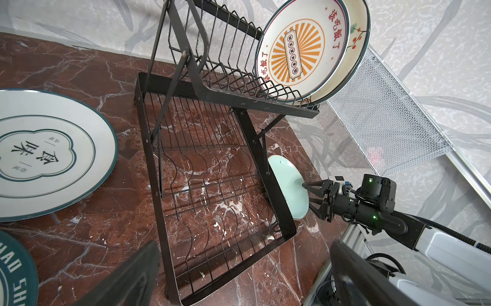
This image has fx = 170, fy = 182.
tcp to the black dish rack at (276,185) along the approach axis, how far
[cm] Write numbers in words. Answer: thirty centimetres
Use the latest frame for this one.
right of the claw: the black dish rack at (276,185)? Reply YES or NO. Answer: YES
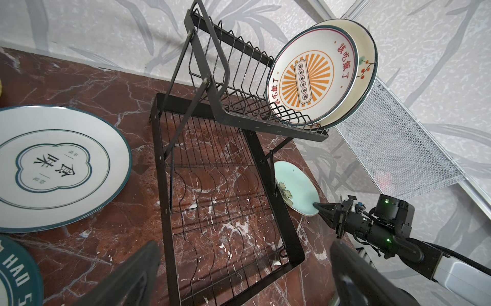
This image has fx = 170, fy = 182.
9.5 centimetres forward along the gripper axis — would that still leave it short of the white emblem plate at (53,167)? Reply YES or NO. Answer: YES
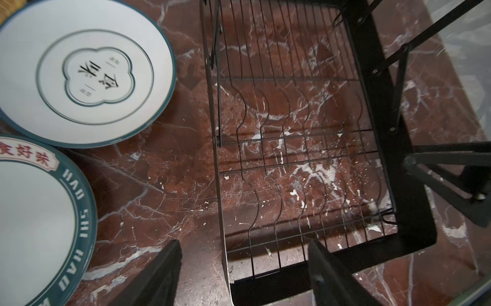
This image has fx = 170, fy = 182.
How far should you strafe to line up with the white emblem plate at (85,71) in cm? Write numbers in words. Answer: twenty-two centimetres left
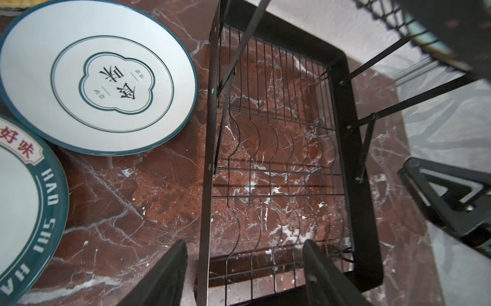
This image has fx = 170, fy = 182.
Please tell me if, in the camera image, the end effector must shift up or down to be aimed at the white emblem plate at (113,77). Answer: up
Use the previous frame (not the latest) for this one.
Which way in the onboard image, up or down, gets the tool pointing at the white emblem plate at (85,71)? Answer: up
